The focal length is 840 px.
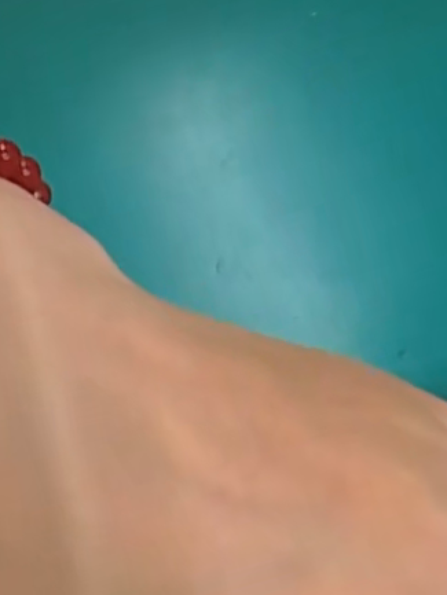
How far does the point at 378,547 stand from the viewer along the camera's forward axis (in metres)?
0.12

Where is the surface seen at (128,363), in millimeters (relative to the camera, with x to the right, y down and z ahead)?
(-16, 10, 138)

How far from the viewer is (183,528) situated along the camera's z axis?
0.12 metres

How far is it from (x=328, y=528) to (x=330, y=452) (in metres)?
0.01

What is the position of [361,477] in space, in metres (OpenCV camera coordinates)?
(0.020, 0.026, 0.131)

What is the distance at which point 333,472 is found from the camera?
131mm

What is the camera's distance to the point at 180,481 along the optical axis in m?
0.12

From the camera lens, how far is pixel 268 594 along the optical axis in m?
0.12

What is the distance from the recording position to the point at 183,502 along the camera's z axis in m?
0.12

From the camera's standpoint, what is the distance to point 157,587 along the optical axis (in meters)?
0.12

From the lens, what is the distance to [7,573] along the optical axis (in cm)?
12.9

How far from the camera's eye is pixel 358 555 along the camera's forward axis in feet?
0.40

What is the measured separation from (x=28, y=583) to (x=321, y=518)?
0.143 ft

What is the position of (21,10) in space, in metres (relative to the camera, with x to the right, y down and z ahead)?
(-0.206, -0.293, 0.813)
